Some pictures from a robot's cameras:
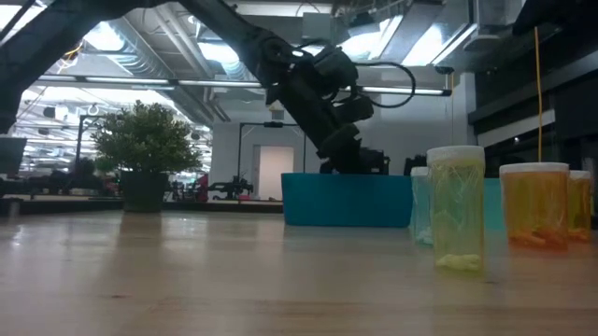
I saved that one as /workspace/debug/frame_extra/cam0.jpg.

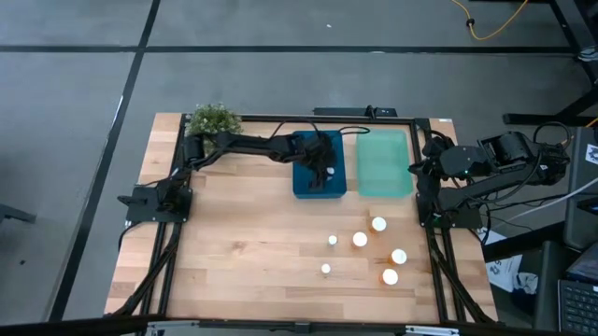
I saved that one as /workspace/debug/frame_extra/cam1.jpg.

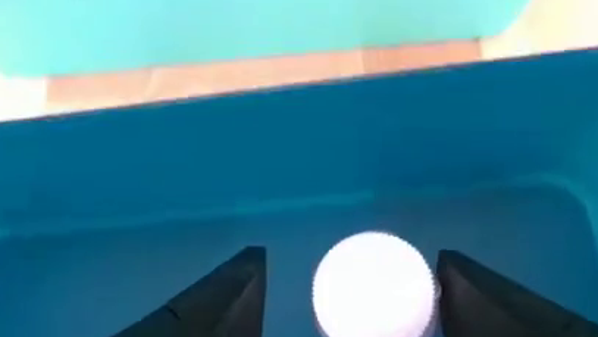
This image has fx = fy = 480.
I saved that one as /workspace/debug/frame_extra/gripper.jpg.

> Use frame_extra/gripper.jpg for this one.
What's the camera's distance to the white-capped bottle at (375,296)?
0.099 metres
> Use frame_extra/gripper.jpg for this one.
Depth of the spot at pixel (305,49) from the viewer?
0.201 metres
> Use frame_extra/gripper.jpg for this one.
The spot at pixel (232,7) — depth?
0.175 metres
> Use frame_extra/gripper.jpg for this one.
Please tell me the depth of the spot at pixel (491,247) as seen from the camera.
0.163 metres
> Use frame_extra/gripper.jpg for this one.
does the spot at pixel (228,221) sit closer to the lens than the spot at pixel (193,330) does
nope
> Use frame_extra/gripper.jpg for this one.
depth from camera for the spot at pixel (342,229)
0.173 metres
